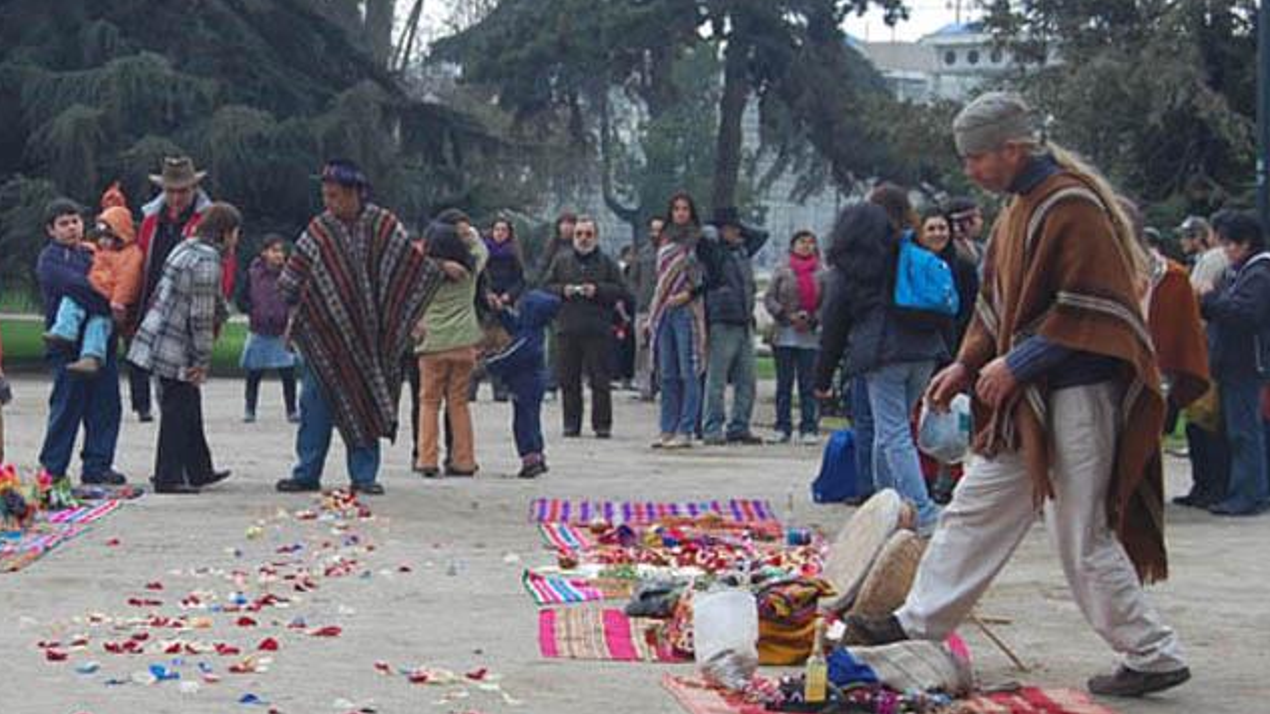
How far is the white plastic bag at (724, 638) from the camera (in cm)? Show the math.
Endpoints: (729, 586), (729, 689)
Physical size ≈ 36.0 cm
Apparent size = 689 − 586 = 103 px
Focal length ≈ 2570 px
Depth = focal length × physical size ÷ apparent size = 2570 × 36.0 ÷ 103 = 898.3 cm
